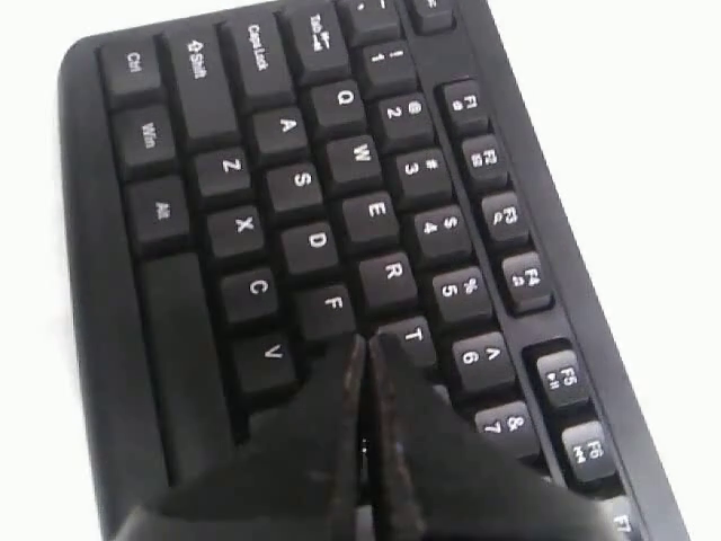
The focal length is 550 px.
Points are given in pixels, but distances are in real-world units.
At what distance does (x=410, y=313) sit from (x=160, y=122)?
92 mm

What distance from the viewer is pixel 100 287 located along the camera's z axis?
155mm

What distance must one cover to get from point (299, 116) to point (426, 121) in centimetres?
3.8

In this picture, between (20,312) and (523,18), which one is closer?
(20,312)

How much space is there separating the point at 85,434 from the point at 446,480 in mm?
131

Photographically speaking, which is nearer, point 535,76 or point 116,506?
point 116,506

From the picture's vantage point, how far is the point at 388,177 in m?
0.16

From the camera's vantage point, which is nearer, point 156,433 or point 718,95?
point 156,433

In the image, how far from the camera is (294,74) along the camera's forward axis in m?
0.17

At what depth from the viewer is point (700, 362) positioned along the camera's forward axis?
17.0 centimetres

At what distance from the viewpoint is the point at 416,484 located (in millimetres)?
61

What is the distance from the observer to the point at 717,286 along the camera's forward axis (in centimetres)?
17.7

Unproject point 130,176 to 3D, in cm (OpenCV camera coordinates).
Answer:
(-6.6, -2.1, 16.2)

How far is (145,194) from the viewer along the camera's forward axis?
0.16m

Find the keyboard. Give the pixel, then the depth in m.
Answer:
(227, 169), 0.161 m

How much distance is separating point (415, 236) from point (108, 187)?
0.294 feet

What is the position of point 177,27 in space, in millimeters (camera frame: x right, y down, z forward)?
(-57, -70, 177)

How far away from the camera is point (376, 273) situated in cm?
15.5
